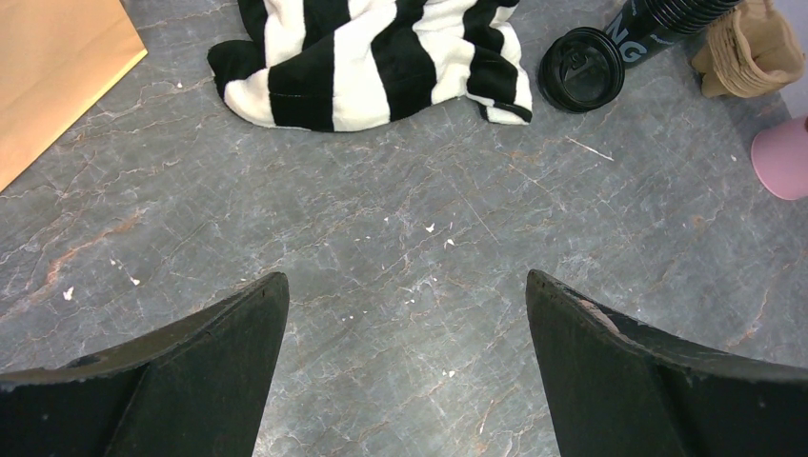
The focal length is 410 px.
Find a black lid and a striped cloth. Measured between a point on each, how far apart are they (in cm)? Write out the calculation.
Black lid: pixel (581, 70), depth ≈ 48.4 cm
Striped cloth: pixel (346, 64), depth ≈ 36.6 cm
Offset across the image ≈ 26.2 cm
Depth offset = 48.4 - 36.6 = 11.8 cm
Straight-line distance = √(offset across the image² + depth offset²) = √(26.2² + 11.8²) = 28.7 cm
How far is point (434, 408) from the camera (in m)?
0.384
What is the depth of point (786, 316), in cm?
52.0
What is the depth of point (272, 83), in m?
0.357
